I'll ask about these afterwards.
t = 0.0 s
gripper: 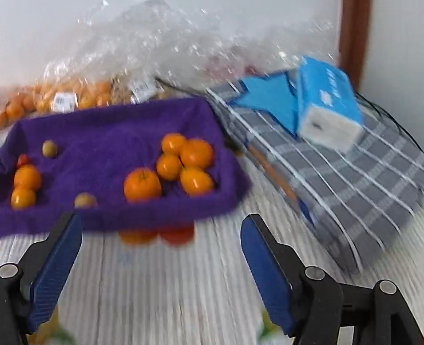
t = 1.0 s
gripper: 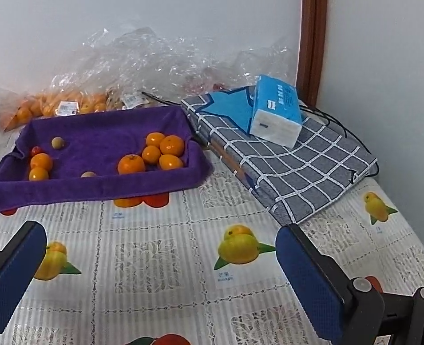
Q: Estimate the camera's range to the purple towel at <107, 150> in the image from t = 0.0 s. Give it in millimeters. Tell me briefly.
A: It's about 379 mm away.
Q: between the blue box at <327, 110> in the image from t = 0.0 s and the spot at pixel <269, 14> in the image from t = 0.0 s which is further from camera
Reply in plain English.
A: The spot at pixel <269, 14> in the image from t = 0.0 s, by depth.
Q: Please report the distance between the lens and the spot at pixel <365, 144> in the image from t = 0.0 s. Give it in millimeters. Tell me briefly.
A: I'd estimate 366 mm.
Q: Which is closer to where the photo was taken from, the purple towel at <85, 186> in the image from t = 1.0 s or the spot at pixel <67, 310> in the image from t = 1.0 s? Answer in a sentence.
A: I'd say the spot at pixel <67, 310> in the image from t = 1.0 s.
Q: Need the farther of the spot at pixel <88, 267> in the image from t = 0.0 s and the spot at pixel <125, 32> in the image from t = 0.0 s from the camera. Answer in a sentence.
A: It would be the spot at pixel <125, 32> in the image from t = 0.0 s.
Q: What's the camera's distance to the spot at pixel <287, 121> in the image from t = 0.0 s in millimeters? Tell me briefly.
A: 382 mm.
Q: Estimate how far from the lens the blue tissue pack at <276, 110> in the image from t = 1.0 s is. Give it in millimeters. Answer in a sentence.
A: The blue tissue pack at <276, 110> in the image from t = 1.0 s sits about 458 mm away.
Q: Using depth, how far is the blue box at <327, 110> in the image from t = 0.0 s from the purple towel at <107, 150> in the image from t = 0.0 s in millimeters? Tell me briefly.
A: Approximately 311 mm.
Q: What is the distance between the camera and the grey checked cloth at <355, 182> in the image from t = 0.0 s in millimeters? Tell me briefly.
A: 320 mm, roughly.
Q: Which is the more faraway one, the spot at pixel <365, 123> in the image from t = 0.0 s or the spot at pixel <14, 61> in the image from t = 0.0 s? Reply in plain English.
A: the spot at pixel <14, 61> in the image from t = 0.0 s
